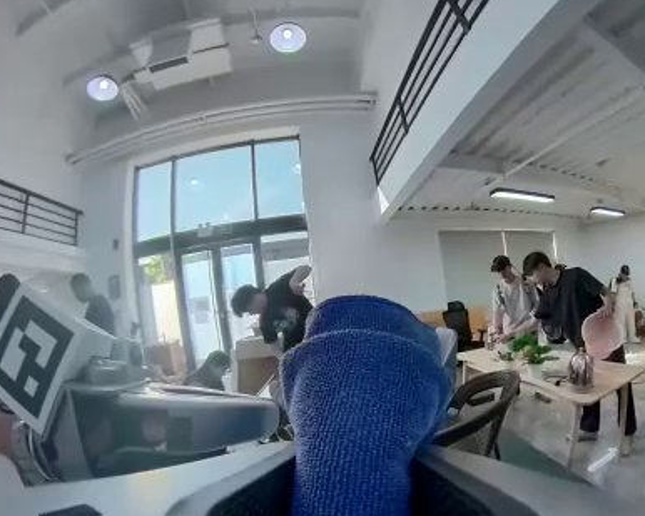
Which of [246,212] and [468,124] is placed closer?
[468,124]

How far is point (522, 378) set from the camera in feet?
3.896

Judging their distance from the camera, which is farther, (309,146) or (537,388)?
(309,146)

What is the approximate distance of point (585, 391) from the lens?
2.493 ft

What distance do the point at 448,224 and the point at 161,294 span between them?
225.74 inches

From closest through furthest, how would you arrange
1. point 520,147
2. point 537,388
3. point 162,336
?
point 537,388 < point 520,147 < point 162,336

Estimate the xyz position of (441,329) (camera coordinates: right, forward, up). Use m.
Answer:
(0.758, 1.444, -0.438)

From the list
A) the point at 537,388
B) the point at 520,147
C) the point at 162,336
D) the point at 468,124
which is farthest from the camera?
the point at 162,336

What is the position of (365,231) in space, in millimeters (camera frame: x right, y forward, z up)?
(750, 4532, 489)

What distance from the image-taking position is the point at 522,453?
98.9cm

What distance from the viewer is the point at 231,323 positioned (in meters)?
4.457

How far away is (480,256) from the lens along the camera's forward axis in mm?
4709

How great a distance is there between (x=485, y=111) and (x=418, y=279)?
322.5 cm

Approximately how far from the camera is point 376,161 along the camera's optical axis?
4.458 meters

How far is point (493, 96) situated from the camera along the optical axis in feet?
4.773

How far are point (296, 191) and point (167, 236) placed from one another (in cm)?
263.9

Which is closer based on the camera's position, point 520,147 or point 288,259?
point 520,147

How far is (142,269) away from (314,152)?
13.118 ft

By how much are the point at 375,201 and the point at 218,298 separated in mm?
3336

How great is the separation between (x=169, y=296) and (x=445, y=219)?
551.5 cm

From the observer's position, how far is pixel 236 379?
8.404 feet

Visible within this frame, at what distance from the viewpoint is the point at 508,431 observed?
126.9 cm

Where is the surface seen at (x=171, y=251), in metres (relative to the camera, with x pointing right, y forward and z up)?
(-2.924, 4.686, 0.222)
